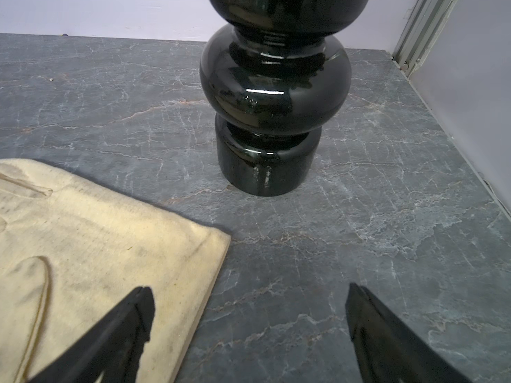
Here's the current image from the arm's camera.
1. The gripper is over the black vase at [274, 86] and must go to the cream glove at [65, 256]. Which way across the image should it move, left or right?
Left.
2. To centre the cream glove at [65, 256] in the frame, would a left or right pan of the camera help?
Left.
